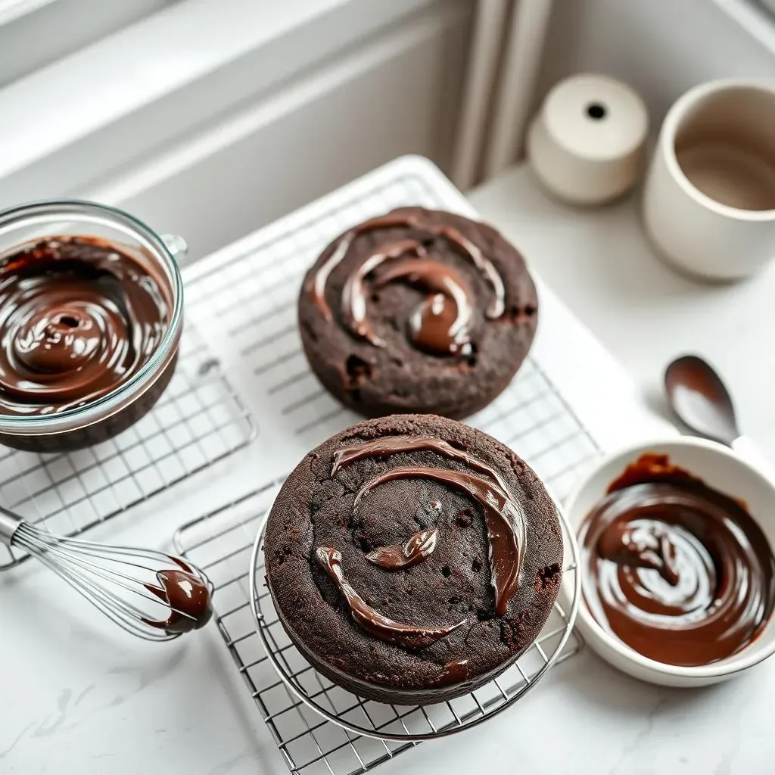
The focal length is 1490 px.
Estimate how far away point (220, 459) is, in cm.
93.0
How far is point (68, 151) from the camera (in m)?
0.964
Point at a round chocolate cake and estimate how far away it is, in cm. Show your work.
Location: (412, 558)
Edges: (266, 561), (561, 556)
Apparent size = √((561 − 266)² + (561 − 556)²) = 295 px
Real size ≈ 16.0 cm
Depth = focal length × real size ÷ apparent size = 1490 × 16.0 ÷ 295 = 80.8 cm
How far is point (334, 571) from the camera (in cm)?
80.1
